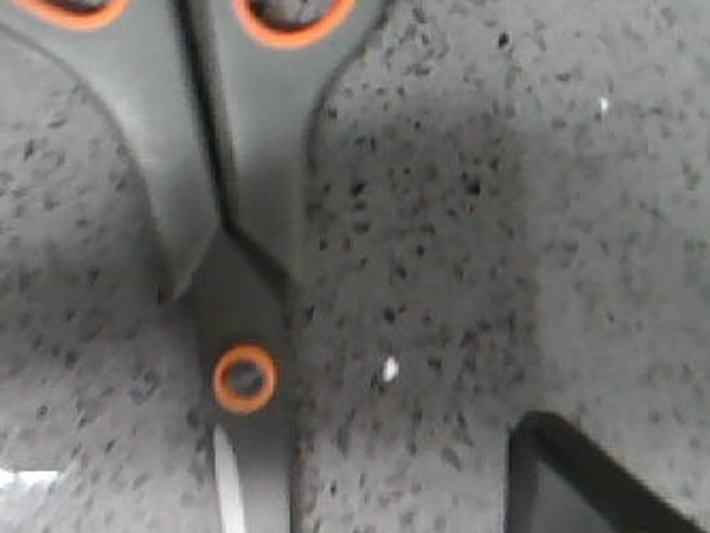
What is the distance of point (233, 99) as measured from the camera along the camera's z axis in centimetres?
17.2

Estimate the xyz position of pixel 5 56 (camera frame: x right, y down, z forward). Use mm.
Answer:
(-60, -36, 174)

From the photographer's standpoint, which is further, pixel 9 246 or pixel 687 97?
pixel 687 97

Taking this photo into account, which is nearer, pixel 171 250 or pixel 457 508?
pixel 171 250

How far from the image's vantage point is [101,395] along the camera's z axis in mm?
182

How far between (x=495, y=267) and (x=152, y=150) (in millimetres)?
67

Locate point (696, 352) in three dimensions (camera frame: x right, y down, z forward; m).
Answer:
(0.063, 0.016, 0.204)

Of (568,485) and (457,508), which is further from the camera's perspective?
(457,508)

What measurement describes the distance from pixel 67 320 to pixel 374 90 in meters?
0.068

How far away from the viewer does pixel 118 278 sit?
7.12 inches

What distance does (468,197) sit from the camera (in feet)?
0.632

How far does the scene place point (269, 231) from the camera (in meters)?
0.177

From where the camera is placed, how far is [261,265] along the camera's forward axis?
0.177 metres

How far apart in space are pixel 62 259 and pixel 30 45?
3.7 cm

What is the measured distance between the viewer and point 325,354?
0.190 m

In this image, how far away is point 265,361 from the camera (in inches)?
6.94

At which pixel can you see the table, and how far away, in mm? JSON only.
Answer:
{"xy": [666, 43], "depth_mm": 198}

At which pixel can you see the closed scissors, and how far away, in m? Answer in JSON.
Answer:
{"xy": [199, 43], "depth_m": 0.172}

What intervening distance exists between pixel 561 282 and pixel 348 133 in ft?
0.158
